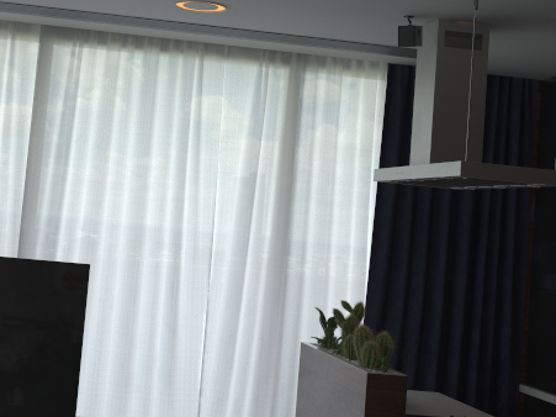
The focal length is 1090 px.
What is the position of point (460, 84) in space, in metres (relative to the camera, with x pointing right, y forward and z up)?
(0.83, 5.12, 0.57)

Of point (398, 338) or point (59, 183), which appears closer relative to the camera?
point (59, 183)

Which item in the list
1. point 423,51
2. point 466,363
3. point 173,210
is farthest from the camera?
point 466,363

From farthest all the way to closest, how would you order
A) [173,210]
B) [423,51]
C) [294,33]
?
[173,210], [294,33], [423,51]

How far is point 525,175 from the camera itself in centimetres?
456

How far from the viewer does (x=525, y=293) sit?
22.1ft

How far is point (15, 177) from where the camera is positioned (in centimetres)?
608

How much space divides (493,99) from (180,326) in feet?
7.55

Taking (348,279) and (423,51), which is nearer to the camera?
(423,51)

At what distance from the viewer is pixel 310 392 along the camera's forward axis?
18.0 feet

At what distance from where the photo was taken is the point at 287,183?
6396 mm

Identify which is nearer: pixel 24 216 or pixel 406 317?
pixel 24 216

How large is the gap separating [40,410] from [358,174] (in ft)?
8.44

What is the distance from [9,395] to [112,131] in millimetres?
1932

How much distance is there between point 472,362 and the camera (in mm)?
6623

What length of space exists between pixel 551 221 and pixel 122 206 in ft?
8.03

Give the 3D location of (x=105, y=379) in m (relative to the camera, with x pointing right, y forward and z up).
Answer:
(-0.98, 6.20, -0.96)

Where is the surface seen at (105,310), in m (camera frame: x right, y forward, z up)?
(-0.97, 6.16, -0.58)

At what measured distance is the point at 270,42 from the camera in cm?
607

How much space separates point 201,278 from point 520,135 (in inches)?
83.6

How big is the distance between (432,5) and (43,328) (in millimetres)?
2221

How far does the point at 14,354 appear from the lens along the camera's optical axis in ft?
15.6

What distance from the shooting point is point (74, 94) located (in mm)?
6078
